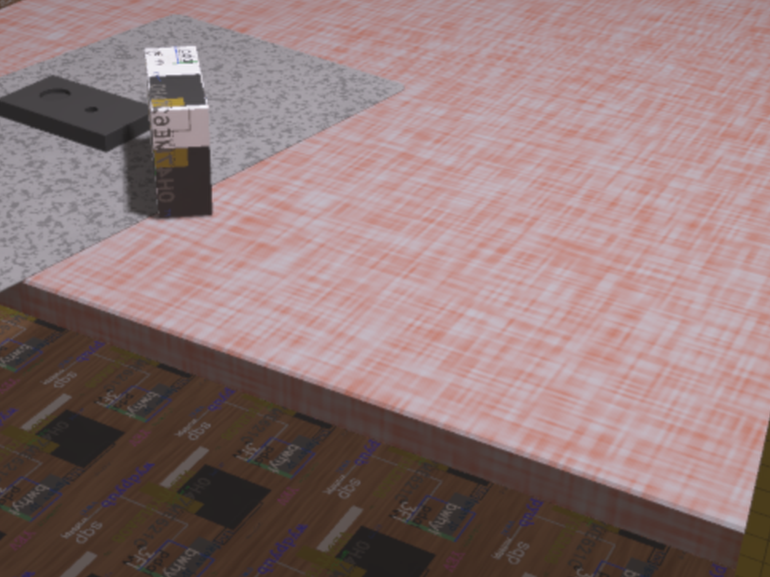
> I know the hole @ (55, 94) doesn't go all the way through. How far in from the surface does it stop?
0.4 cm
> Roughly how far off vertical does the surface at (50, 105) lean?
85°
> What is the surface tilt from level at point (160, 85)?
0°
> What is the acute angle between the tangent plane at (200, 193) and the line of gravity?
0°
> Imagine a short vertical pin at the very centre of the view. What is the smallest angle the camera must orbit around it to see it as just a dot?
59°
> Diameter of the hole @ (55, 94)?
2.6 cm
